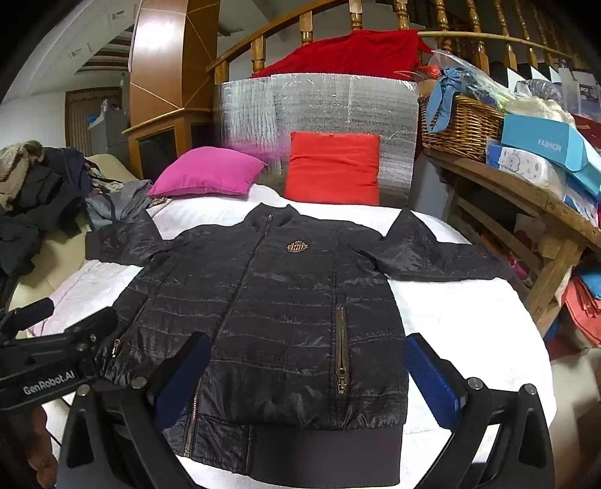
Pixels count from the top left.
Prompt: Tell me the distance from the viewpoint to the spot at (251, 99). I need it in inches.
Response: 34.6

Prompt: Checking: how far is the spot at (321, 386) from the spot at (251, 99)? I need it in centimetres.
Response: 115.6

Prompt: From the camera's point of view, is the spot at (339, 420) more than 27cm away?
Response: Nope.

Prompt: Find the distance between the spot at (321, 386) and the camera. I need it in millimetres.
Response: 202

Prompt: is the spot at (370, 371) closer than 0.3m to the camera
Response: Yep.

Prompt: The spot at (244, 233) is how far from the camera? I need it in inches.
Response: 21.6

